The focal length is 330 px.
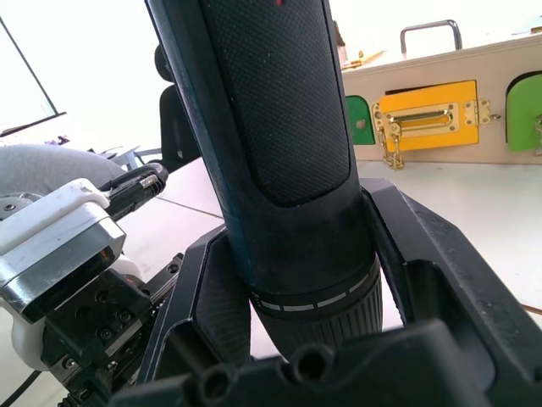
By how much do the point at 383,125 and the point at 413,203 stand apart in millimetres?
363

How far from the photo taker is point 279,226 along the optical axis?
7.0 centimetres

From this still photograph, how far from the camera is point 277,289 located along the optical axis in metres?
0.077

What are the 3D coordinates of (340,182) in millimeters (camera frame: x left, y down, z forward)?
(-14, -4, 71)

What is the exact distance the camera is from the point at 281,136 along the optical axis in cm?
6.3

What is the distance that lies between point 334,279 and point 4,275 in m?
0.093

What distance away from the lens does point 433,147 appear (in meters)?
0.385

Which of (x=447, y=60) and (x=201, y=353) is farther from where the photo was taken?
(x=447, y=60)

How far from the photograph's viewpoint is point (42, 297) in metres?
0.099

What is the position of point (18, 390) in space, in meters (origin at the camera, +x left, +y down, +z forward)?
(0.161, 0.120, 0.208)

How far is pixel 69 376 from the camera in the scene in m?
0.121

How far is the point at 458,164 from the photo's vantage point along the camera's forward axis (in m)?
0.399

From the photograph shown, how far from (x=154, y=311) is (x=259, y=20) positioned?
11.9cm

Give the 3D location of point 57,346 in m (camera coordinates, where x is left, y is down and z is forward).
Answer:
(0.080, 0.054, 0.121)

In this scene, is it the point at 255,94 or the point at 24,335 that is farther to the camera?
the point at 24,335

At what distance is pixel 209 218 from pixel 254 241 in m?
0.335

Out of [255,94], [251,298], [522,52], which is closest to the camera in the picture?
[255,94]

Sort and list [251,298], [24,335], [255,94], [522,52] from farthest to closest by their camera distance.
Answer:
[522,52]
[24,335]
[251,298]
[255,94]

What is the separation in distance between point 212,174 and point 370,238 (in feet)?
0.132

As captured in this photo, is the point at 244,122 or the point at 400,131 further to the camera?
the point at 400,131

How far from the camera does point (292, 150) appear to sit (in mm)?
65

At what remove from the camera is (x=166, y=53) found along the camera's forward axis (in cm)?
6.3

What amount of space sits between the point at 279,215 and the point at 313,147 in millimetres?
15
